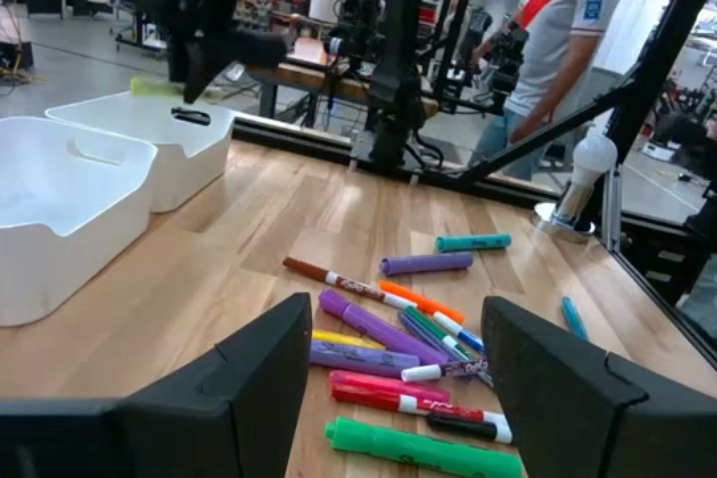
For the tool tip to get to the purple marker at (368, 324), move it 0.9 centimeters to the left, 13.0 centimeters down and 21.5 centimeters forward.
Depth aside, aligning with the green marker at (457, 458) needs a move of 4.4 centimeters to the right and 15.2 centimeters down.
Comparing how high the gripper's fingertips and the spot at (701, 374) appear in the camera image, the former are higher.
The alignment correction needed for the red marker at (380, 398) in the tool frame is 0.1 centimeters to the left and 14.2 centimeters down.
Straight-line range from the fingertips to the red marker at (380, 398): 19.9 centimeters.
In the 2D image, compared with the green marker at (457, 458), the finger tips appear higher.
